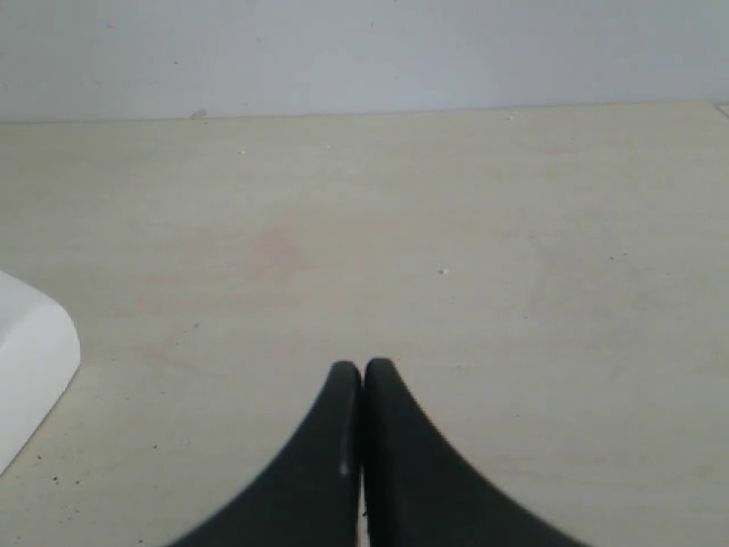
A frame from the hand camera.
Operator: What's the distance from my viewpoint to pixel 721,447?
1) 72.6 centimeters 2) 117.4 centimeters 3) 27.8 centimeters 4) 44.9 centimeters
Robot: 3)
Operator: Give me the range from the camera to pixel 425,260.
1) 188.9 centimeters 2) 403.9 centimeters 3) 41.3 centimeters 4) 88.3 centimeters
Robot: 3)
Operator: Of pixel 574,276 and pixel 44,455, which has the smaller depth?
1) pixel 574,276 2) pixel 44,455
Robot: 2)
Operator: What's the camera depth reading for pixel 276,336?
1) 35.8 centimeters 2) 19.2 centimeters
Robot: 1)
